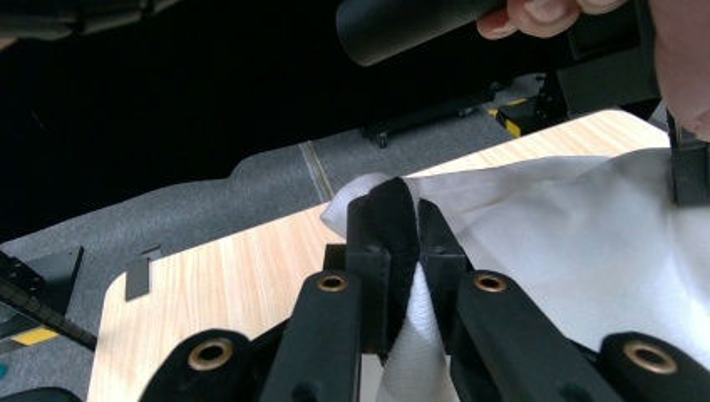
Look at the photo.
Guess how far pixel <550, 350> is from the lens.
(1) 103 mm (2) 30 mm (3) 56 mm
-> (3) 56 mm
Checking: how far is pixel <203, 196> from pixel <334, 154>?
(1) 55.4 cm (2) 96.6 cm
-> (1) 55.4 cm
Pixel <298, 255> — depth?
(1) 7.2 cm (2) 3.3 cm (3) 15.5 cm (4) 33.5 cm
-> (4) 33.5 cm
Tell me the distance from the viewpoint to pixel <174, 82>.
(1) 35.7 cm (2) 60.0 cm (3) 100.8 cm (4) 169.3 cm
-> (3) 100.8 cm
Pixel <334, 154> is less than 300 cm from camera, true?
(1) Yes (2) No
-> (1) Yes
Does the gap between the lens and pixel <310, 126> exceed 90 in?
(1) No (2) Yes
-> (1) No
